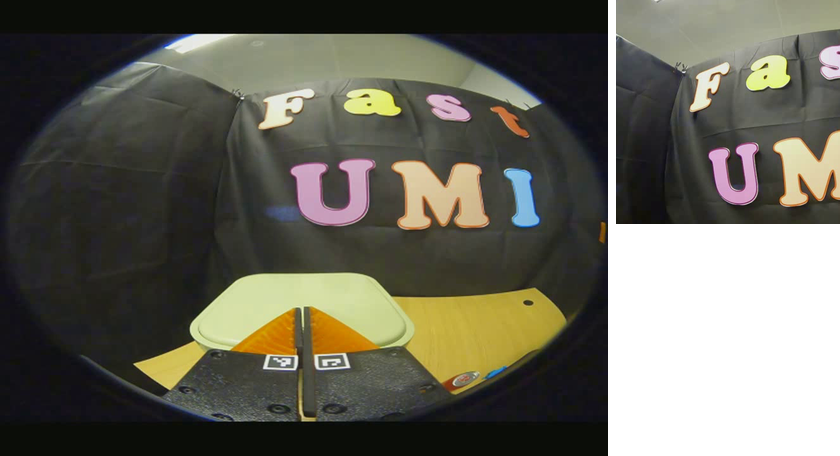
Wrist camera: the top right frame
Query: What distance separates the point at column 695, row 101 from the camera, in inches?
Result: Approximately 43.6 in.
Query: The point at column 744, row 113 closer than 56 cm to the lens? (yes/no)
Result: No
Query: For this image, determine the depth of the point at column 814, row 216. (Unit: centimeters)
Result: The point at column 814, row 216 sits about 54.5 cm away.
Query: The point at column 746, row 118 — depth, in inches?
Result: Its depth is about 34.1 in.
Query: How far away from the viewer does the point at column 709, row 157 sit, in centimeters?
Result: Around 91.3 cm.
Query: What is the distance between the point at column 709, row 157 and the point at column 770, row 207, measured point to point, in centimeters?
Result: roughly 39.5 cm
